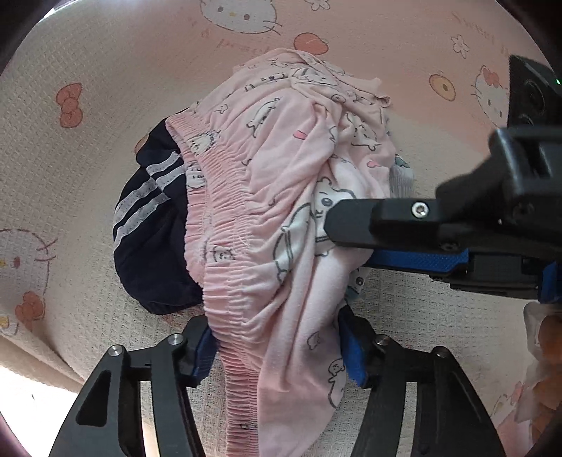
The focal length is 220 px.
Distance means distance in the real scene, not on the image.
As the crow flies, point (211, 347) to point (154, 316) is 0.056 m.
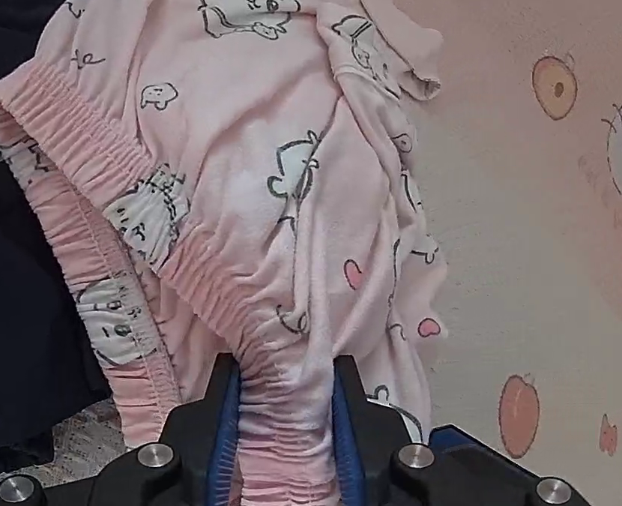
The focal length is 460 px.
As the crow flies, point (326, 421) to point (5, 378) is 0.087 m.
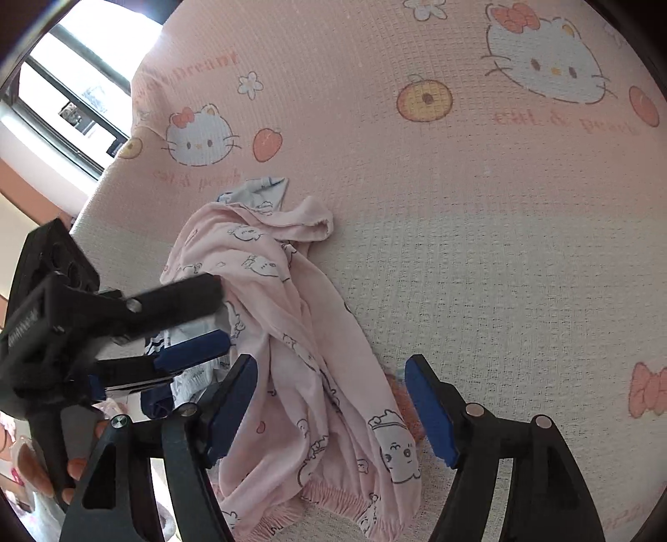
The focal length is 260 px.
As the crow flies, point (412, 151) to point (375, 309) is 0.161 m.
